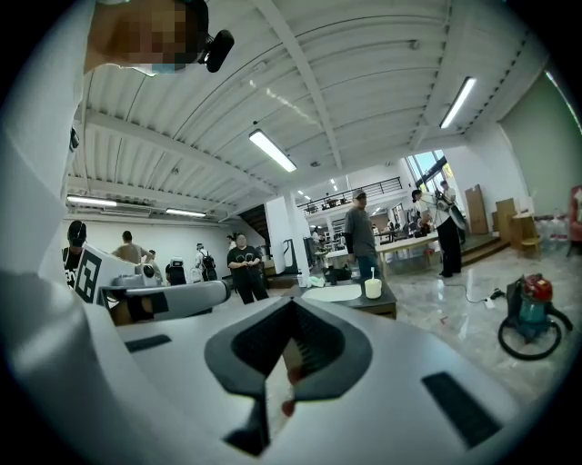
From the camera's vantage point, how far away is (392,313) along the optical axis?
0.528 m

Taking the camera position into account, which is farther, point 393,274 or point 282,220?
point 282,220

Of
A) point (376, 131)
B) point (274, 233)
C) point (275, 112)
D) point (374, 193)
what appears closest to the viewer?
point (275, 112)

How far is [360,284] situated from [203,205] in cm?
404.3

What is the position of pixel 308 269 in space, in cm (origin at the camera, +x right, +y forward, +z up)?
(47.5, 342.6, -99.9)

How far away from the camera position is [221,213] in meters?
4.555

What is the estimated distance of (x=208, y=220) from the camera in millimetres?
4579

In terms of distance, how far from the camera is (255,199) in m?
3.943

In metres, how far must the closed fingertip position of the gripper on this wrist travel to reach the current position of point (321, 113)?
2.086

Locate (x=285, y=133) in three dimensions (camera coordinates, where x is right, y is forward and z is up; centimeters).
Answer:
(-7.9, 184.6, 148.3)

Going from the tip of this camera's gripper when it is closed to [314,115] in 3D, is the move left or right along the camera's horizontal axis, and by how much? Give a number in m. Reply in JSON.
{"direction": "right", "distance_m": 0.339}

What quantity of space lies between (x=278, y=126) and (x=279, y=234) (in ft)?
9.958

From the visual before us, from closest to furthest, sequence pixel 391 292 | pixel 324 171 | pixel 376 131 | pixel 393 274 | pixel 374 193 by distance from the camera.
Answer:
pixel 391 292 < pixel 376 131 < pixel 393 274 < pixel 324 171 < pixel 374 193

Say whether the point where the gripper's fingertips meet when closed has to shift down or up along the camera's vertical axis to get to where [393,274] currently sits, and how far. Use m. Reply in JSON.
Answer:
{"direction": "down", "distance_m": 0.922}

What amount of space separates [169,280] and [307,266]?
3.517m

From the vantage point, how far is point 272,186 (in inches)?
139.72

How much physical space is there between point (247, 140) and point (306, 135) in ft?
3.090

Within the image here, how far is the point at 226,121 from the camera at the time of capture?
1.371 meters

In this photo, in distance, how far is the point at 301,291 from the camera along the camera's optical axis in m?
1.066

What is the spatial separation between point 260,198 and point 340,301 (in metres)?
3.624

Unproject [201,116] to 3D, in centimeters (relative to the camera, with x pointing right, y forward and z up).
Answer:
(-105.6, 117.6, 135.7)

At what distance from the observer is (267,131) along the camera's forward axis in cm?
172.0

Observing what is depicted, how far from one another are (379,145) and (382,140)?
0.202 meters

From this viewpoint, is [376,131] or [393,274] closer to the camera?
[376,131]

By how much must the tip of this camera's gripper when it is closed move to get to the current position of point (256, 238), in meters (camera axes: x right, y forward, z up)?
(-1.479, 5.890, -0.300)

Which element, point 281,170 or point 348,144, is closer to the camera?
point 348,144

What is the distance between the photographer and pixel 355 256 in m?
1.586
